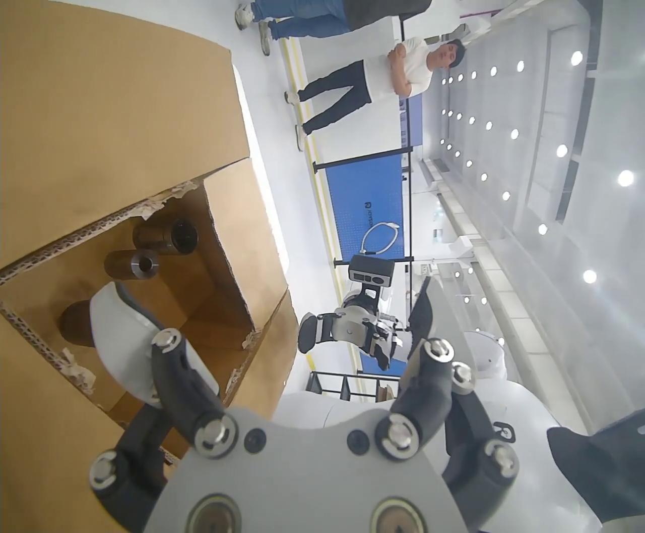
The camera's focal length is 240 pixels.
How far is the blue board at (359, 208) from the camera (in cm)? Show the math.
True span ≈ 86.4 cm
Opposite edges: (333, 210), (402, 206)
Apparent span = √((402 - 333)² + (210 - 206)²) = 69 px
Depth = focal length × true span / apparent span = 240 × 86.4 / 69 = 300.5 cm
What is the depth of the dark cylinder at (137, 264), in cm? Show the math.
True span ≈ 6.3 cm
Opposite edges: (104, 265), (158, 264)
Apparent span = √((158 - 104)² + (265 - 264)²) = 54 px
Depth = focal length × true span / apparent span = 240 × 6.3 / 54 = 28.0 cm
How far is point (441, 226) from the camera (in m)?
5.210
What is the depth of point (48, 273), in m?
0.230
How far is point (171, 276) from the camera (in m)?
0.382
